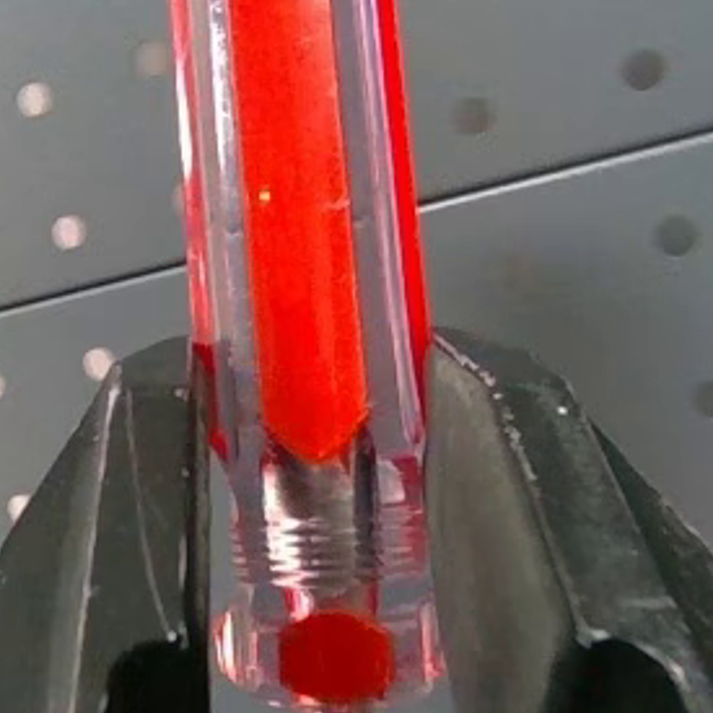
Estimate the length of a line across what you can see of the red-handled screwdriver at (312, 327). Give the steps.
Real size ≈ 2.3 cm
Endpoints: (195, 337), (425, 318)
Apparent size = √((425 - 195)² + (337 - 318)²) = 231 px
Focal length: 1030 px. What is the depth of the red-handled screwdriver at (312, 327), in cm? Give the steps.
Distance = focal length · real size / apparent size = 1030 · 2.3 / 231 = 10.3 cm
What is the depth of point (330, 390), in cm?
9.8
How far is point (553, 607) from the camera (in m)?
0.065
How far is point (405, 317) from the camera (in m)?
0.099
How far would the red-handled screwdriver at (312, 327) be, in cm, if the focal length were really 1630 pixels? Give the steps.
Distance = focal length · real size / apparent size = 1630 · 2.3 / 231 = 16.2 cm
